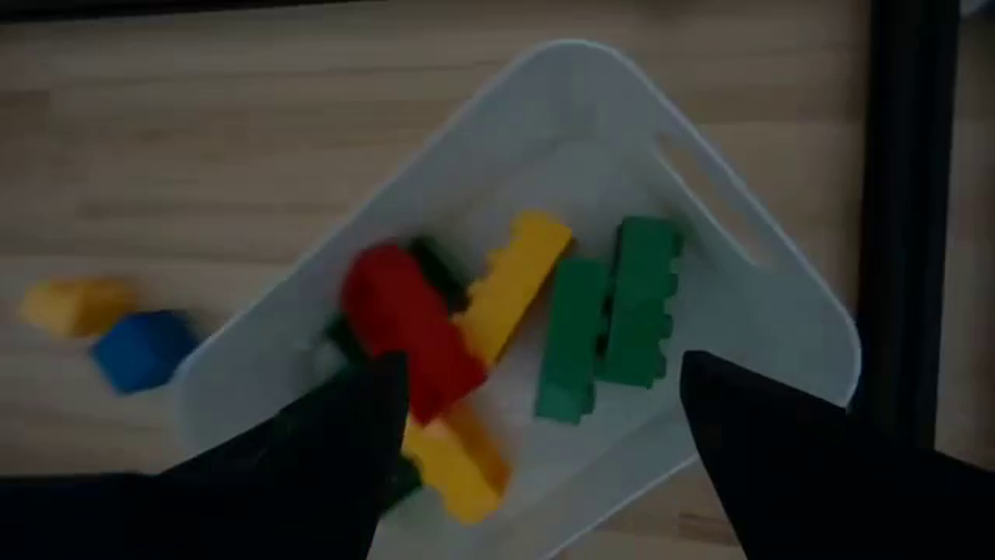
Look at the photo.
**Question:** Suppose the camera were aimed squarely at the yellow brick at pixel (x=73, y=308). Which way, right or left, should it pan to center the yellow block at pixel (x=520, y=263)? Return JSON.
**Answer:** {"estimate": "right"}

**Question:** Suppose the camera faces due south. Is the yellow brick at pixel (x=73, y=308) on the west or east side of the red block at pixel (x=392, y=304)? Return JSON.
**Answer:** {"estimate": "east"}

